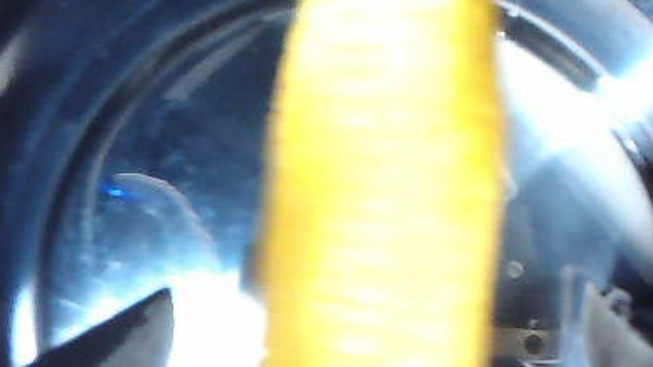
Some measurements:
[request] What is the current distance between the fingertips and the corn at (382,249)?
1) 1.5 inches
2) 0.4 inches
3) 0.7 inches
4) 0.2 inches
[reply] 1) 1.5 inches
